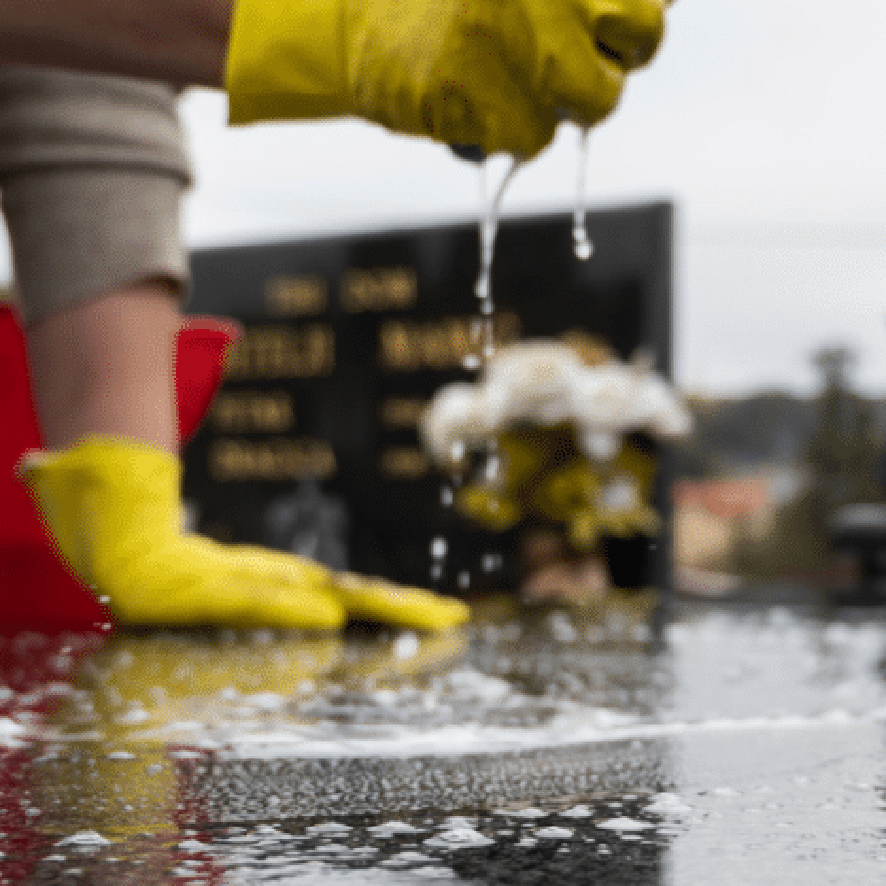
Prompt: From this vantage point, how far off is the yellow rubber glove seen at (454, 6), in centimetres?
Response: Close to 87.1 cm.

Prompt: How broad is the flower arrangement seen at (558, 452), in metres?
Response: Around 0.256 m across.

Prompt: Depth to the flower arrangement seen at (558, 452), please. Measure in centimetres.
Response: Maybe 235.1 cm.

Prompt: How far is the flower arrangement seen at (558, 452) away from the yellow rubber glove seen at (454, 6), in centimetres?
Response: My estimate is 148.1 cm.

